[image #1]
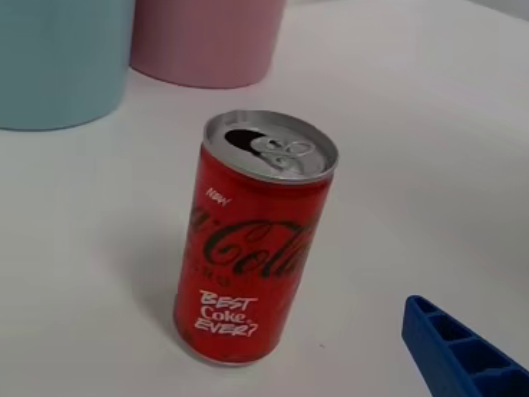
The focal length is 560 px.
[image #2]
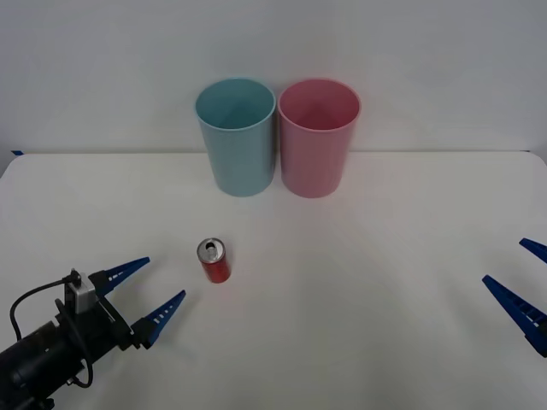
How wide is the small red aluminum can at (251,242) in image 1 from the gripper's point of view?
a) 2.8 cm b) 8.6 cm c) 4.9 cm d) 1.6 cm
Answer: c
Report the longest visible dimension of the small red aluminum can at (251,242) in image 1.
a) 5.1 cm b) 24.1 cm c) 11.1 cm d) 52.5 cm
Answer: c
